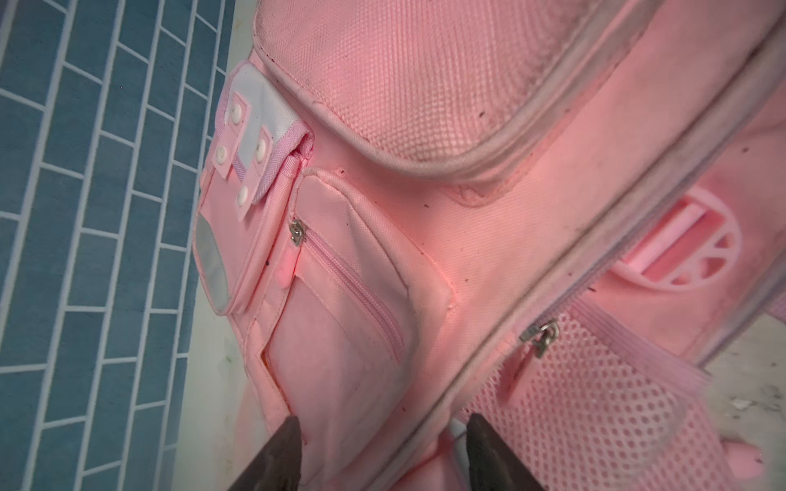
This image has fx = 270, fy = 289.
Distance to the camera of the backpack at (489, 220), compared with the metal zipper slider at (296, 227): closer.
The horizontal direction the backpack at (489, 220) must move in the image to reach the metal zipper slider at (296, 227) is left.
